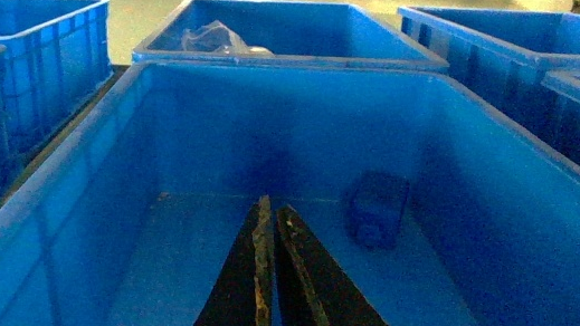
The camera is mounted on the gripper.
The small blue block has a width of 5 centimeters.
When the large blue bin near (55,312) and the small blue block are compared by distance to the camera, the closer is the large blue bin.
